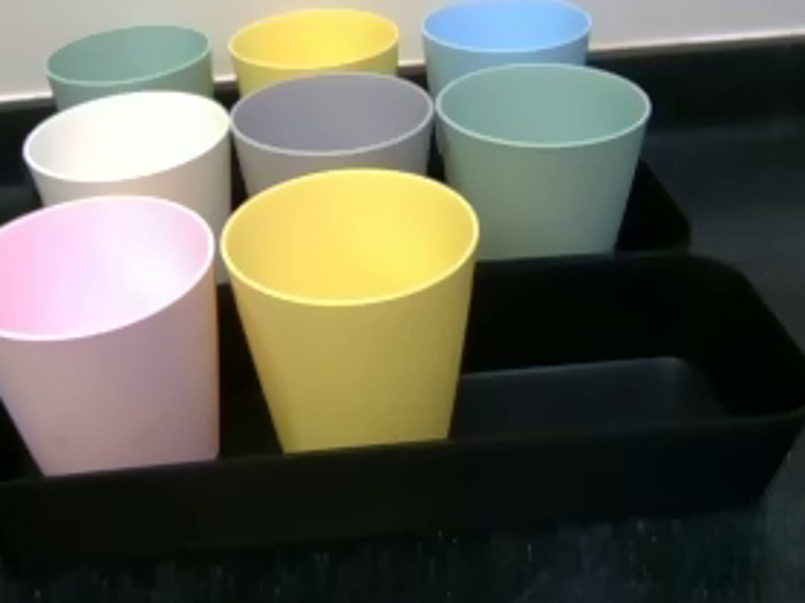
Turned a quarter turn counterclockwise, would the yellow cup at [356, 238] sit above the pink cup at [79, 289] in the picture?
yes
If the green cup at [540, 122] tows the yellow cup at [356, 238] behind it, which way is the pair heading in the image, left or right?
right
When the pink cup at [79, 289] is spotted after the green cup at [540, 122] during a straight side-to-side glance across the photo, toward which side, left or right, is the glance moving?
left
